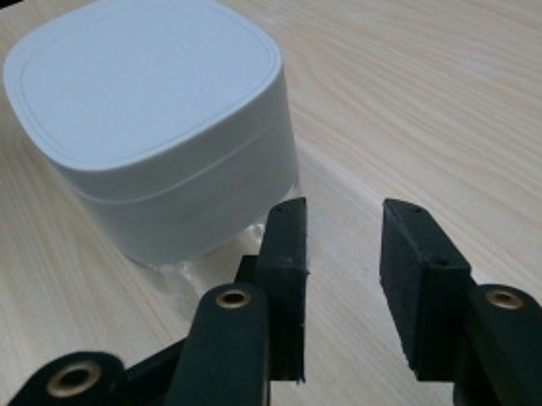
1. How far is the surface at [424, 236] from me, looking through this camera? A rough figure will do.
~0.08 meters
2. distance from camera to the surface at [409, 122]? A rough figure will do.
~0.26 meters
3. For this image, determine the depth of the surface at [188, 124]. A rough figure will do.
~0.11 meters
4. Quick check: how far is the surface at [395, 231] from the surface at [188, 124]? A rough figure will do.
~0.06 meters
5. If I'm looking through this camera, how far away is the surface at [151, 397]? A rough figure will do.
~0.07 meters
6. The surface at [424, 236] to the surface at [401, 33], how far? A rough figure will do.
~0.28 meters
7. which is nearer, the surface at [395, 231] or the surface at [401, 33]
the surface at [395, 231]
